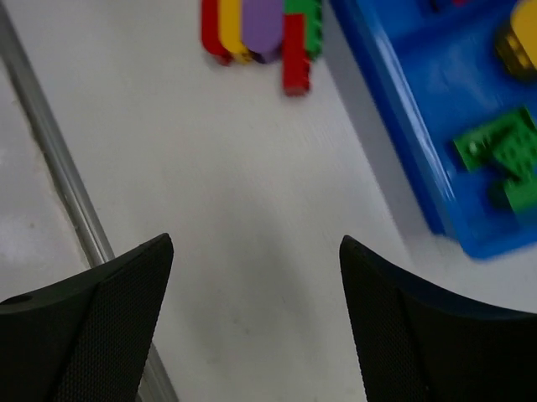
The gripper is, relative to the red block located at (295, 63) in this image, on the left.
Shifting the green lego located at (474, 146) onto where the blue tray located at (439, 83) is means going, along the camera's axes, 2.5 cm left, 5.9 cm up and 1.1 cm forward.
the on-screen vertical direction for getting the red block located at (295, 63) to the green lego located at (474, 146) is down
